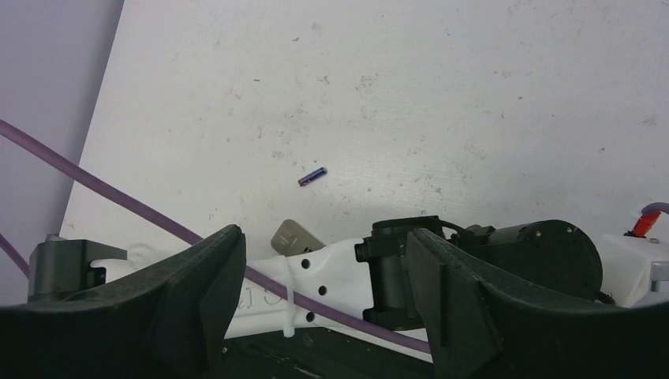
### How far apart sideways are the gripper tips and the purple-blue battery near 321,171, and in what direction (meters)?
left by 0.01

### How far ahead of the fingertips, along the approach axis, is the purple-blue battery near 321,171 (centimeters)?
25

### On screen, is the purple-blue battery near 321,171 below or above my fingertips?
above

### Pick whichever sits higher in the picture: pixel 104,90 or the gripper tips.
pixel 104,90

